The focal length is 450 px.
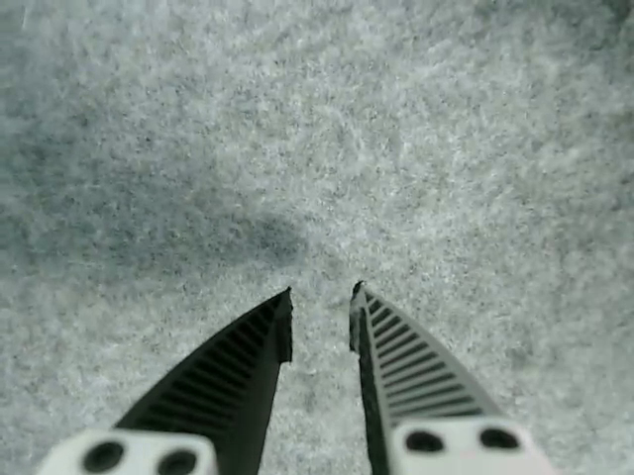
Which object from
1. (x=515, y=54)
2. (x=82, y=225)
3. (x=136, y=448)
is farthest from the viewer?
(x=82, y=225)

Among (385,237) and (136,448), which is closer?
(136,448)

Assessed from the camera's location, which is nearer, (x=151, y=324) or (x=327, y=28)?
(x=327, y=28)

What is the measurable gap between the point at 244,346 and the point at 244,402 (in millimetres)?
18

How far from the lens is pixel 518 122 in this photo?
0.134 meters

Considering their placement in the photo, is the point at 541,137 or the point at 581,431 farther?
the point at 581,431

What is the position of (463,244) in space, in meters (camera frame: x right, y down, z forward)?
(0.047, 0.002, 0.144)

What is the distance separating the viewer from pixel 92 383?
16.5 cm

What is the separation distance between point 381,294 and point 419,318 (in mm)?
15

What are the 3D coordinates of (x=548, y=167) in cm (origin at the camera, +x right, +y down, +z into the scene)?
(7.0, -2.1, 13.6)

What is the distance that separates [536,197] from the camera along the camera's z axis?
139 mm

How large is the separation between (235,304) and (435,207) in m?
0.074

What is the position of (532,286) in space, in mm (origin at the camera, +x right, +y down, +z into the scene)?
(70, 16, 146)

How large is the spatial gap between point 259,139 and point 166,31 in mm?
41

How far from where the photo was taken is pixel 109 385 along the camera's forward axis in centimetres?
16.5

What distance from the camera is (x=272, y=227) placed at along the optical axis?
0.480 ft

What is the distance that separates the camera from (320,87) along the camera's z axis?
13.5 cm

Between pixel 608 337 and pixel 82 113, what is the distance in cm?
18.5

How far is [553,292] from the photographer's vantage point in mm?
146

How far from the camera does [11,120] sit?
0.143 meters

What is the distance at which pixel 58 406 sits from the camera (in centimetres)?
16.9

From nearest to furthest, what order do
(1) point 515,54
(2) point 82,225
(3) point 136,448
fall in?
(3) point 136,448 → (1) point 515,54 → (2) point 82,225

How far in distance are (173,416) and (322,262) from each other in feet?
0.249
